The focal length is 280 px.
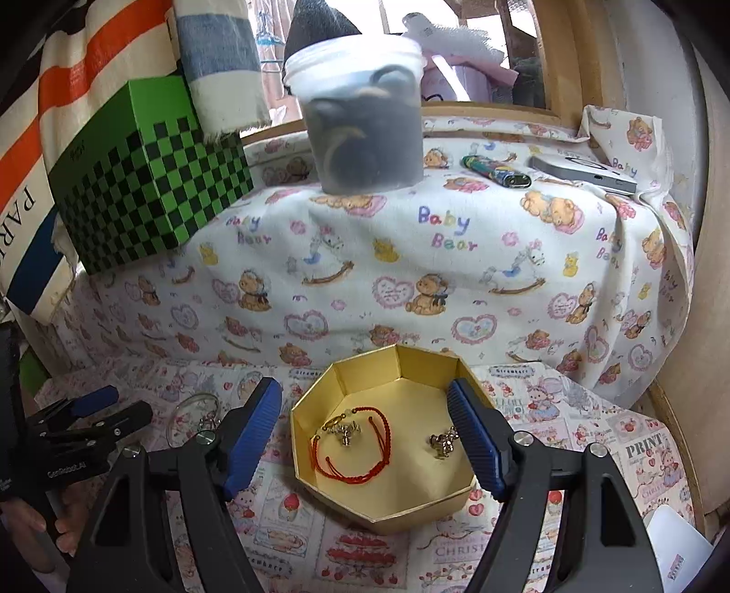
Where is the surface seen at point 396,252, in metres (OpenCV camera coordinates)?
(0.019, -0.034, 0.170)

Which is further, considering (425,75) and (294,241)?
(425,75)

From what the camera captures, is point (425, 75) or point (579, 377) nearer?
point (579, 377)

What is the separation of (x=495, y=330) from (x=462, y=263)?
7.2 cm

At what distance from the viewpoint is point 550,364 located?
0.21m

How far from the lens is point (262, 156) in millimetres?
243

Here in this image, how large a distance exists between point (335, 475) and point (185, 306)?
0.20m

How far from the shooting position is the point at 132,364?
279 mm

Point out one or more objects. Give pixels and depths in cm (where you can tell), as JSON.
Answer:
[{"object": "red cord bracelet", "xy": [351, 445]}, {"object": "open gold octagonal cardboard box", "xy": [411, 511], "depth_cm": 10.3}, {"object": "small metal trinket", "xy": [440, 445], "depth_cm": 16.1}]

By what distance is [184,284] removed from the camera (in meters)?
0.21

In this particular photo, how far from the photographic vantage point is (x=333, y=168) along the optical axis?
16.5 cm

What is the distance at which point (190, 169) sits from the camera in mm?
163

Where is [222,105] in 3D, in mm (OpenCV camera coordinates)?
(-108, -153, 150)

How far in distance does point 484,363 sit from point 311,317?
0.15 meters

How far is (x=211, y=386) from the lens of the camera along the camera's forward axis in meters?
0.24

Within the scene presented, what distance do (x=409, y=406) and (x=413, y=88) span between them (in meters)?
0.22

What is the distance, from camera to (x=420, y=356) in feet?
0.65

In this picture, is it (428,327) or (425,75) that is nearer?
(428,327)
